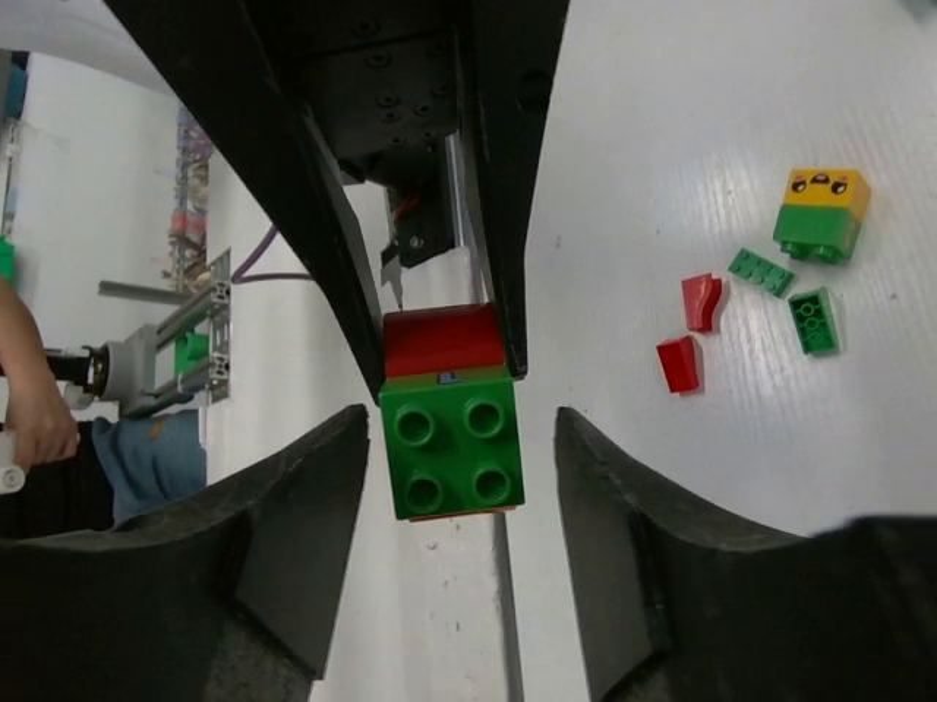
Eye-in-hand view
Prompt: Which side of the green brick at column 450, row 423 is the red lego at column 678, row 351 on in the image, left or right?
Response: right

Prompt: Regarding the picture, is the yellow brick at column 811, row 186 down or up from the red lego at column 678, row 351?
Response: up

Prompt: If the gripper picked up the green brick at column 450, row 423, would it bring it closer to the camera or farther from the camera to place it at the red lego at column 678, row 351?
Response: farther

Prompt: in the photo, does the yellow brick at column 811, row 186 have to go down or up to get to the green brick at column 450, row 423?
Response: down

